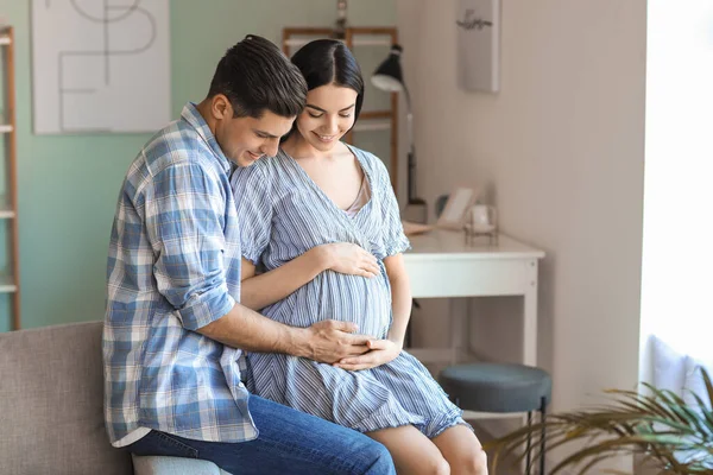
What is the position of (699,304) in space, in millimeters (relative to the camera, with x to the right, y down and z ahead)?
(941, 184, 2889)

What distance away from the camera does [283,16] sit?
5.30 m

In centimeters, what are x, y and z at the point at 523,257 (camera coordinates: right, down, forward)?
(55, 6, 346)

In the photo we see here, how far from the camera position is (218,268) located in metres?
1.98

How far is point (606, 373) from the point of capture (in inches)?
122

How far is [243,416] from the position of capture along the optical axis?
1.99 meters

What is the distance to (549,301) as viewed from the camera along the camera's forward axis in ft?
11.6

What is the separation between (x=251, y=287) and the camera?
7.19 feet

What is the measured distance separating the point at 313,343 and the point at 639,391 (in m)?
1.21

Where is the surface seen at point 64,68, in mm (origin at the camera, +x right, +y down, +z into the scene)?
(-1402, -814, 5059)

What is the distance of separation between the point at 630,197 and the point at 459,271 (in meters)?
0.73

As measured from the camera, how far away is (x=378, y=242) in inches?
93.1

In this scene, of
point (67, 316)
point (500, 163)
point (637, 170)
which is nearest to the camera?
point (637, 170)

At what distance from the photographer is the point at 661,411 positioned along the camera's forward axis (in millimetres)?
1353

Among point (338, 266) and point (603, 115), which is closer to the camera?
point (338, 266)

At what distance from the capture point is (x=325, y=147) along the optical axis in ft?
7.63

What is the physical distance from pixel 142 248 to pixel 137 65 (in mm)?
3369

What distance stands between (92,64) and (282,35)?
95 centimetres

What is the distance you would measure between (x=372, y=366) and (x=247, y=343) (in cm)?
29

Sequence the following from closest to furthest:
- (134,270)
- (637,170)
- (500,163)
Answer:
(134,270), (637,170), (500,163)

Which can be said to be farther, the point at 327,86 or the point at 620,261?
the point at 620,261

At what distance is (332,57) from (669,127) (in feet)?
3.53

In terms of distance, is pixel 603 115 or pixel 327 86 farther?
pixel 603 115
